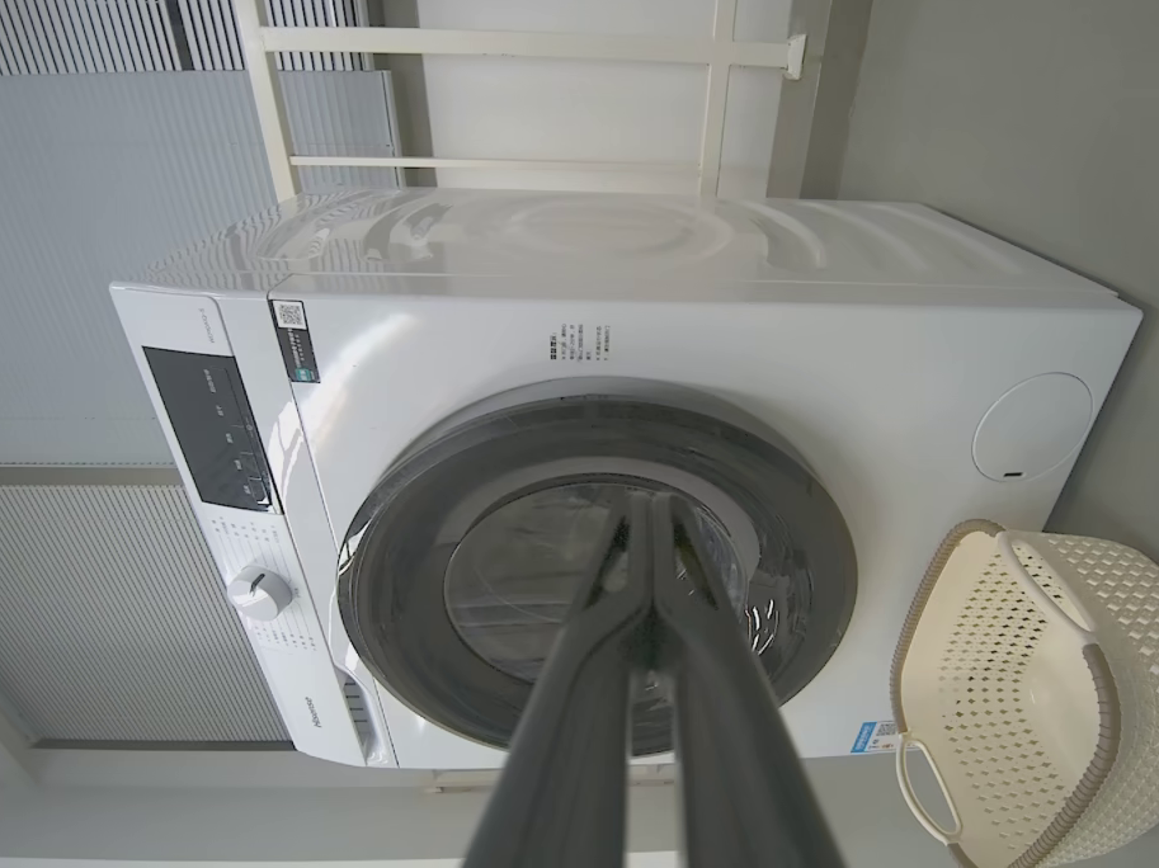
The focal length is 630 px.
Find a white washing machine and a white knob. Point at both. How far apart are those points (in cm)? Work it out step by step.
White washing machine: pixel (444, 362), depth ≈ 45.0 cm
White knob: pixel (258, 590), depth ≈ 53.8 cm
Offset across the image ≈ 26.9 cm
Depth offset = 53.8 − 45.0 = 8.8 cm
Straight-line distance = √(offset across the image² + depth offset²) = √(26.9² + 8.8²) = 28.3 cm
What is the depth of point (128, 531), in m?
1.39
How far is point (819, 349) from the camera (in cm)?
46.1
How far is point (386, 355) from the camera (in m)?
0.44
